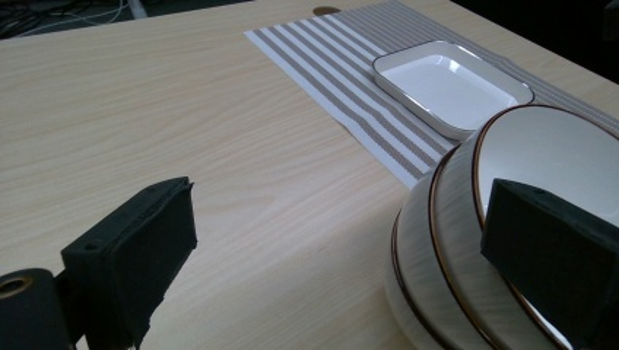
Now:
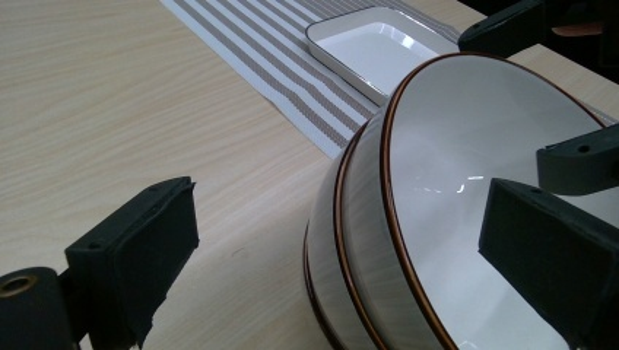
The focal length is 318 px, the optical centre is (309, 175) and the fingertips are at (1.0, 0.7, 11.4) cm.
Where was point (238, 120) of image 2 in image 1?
[317, 140]
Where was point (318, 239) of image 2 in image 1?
[412, 236]
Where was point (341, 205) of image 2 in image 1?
[434, 211]
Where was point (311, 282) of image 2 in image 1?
[400, 270]
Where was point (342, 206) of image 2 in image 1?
[435, 212]
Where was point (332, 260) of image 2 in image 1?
[425, 250]
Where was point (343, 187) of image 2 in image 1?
[436, 199]
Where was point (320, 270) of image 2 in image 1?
[411, 259]
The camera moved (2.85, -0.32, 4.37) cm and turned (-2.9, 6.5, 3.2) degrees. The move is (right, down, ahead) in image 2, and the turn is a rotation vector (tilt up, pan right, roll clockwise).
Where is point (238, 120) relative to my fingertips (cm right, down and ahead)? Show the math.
Same point in image 1: (317, 140)
Lens distortion: small
Without the rotation = (317, 140) rotated by (2.9, -6.5, -3.2) degrees = (278, 124)
Parallax in x = 278 − 238 = 40 px
Pixels from centre = 278 − 309 = -31 px
Depth = (focal length × move right − pixels from centre × move ahead) / parallax = (318 × 2.85 − (-31) × 4.37) / 40 = (906.3 − (-135.47)) / 40 = 1041.77 / 40 = 26.0 cm
Right of the camera = (x − centre x) × depth / focal length = (238 − 309) × 26.0 / 318 = -5.8 cm
Down from the camera = (y − centre y) × depth / focal length = (120 − 175) × 26.0 / 318 = -4.5 cm
From the fingertips = (right, down, depth) − fingertips = (-5.8, -4.5, 26.0) − (1.0, 0.7, 11.4) = (-6.8, -5.2, 14.6) cm
Would the fingertips close on that exact spot? no
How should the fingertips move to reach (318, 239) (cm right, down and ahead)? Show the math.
Same point in image 1: (412, 236)
Lens distortion: small
Without the rotation = (412, 236) rotated by (2.9, -6.5, -3.2) degrees = (375, 213)
Parallax in x = 375 − 318 = 57 px
Pixels from centre = 375 − 309 = 66 px
Depth = (focal length × move right − pixels from centre × move ahead) / parallax = (318 × 2.85 − 66 × 4.37) / 57 = (906.3 − 288.42) / 57 = 617.88 / 57 = 10.8 cm
Right of the camera = (x − centre x) × depth / focal length = (318 − 309) × 10.8 / 318 = 0.3 cm
Down from the camera = (y − centre y) × depth / focal length = (239 − 175) × 10.8 / 318 = 2.2 cm
From the fingertips = (right, down, depth) − fingertips = (0.3, 2.2, 10.8) − (1.0, 0.7, 11.4) = (-0.7, 1.5, -0.6) cm
Would the fingertips close on that exact spot? maybe
